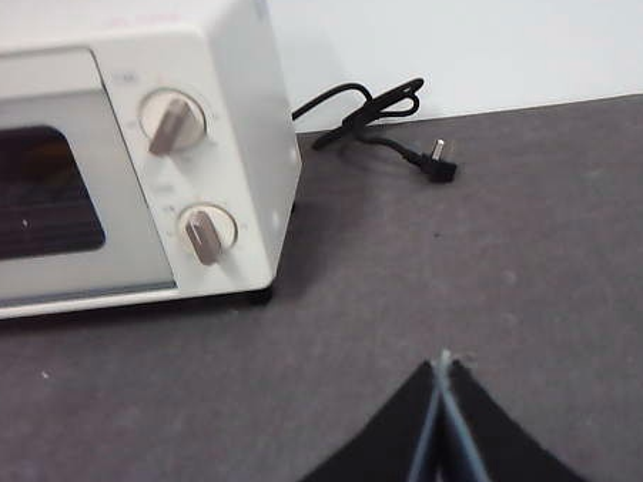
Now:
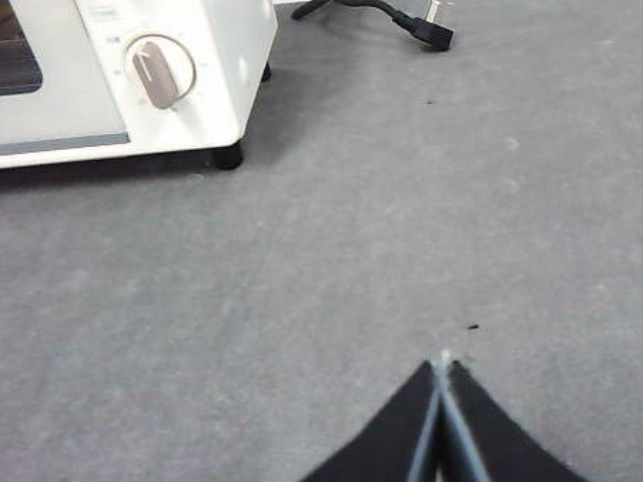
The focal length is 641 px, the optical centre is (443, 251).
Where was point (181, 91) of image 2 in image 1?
[224, 248]
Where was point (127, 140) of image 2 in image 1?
[174, 286]
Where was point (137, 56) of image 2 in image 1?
[190, 225]
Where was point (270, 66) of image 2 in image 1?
[295, 202]
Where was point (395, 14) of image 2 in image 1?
[405, 153]
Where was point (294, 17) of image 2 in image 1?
[315, 148]
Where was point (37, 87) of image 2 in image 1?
[100, 245]
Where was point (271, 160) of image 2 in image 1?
[297, 294]
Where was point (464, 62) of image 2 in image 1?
[466, 192]
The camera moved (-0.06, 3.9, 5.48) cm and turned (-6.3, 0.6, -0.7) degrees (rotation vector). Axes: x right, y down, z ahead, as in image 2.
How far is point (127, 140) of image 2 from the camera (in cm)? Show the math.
Match in image 1: (174, 286)
Lens distortion: small
With the camera's turn undone = (174, 286) rotated by (6.3, -0.6, 0.7) degrees = (166, 212)
Parallax in y = 212 − 140 = 72 px
Pixels from centre = 212 − 251 = -39 px
Depth = (focal length × move down − pixels from centre × move ahead) ÷ parallax = (641 × 3.9 − (-39) × 5.48) ÷ 72 = (2499.9 − (-213.72)) ÷ 72 = 2713.62 ÷ 72 = 37.7 cm
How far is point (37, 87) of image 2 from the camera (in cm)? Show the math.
Match in image 1: (100, 245)
Lens distortion: small
With the camera's turn undone = (100, 245) rotated by (6.3, -0.6, 0.7) degrees = (89, 170)
Parallax in y = 170 − 87 = 83 px
Pixels from centre = 170 − 251 = -81 px
Depth = (focal length × move down − pixels from centre × move ahead) ÷ parallax = (641 × 3.9 − (-81) × 5.48) ÷ 83 = (2499.9 − (-443.88)) ÷ 83 = 2943.78 ÷ 83 = 35.5 cm
